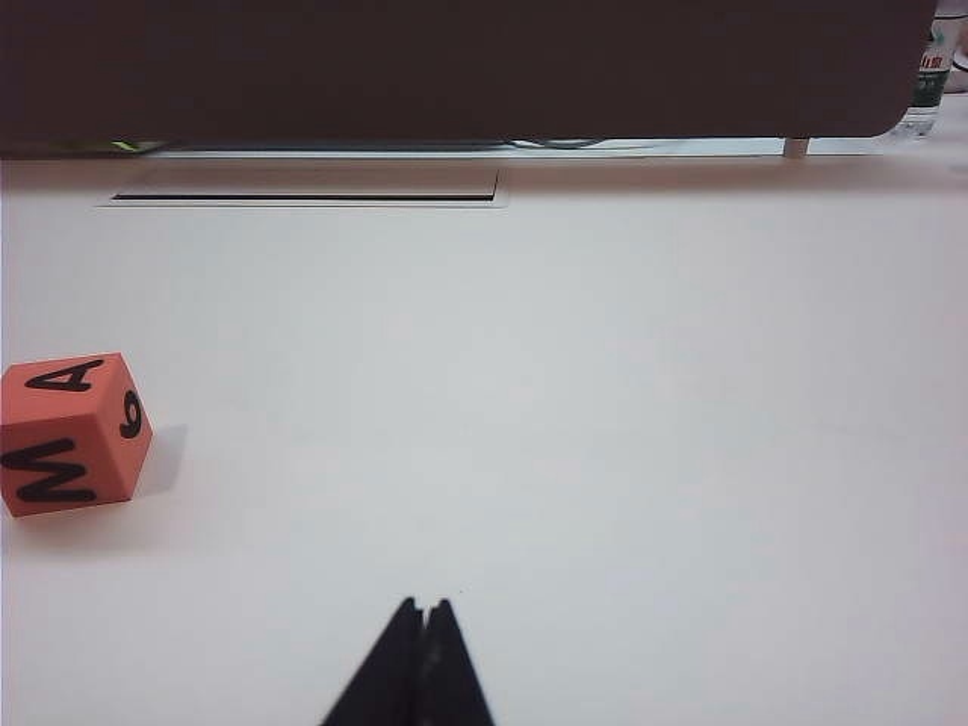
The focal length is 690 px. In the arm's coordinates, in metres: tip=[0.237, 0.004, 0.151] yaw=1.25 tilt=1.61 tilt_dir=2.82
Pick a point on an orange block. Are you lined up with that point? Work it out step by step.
Orange block: at (76, 433)
Where the gripper would land if lowered straight down: below the image
Error right in the image ≈ -0.169 m
Error up in the image ≈ 0.167 m
Image right, in the arm's axes = (cos(yaw), sin(yaw)) = (cos(1.25), sin(1.25)) = (0.315, 0.949)
Image up, in the arm's axes = (-sin(yaw), cos(yaw)) = (-0.949, 0.315)
Move = error right × image right + error up × image up = -0.169 × (0.315, 0.949) + 0.167 × (-0.949, 0.315) = (-0.212, -0.108) m
New position = tip + move = (0.237, 0.004) + (-0.212, -0.108) = (0.025, -0.104) m
Length of the move = √((-0.212)² + (-0.108)²) = 0.238 m
Lined up (within 0.02 m)? 0.238 ≥ 0.02, so no
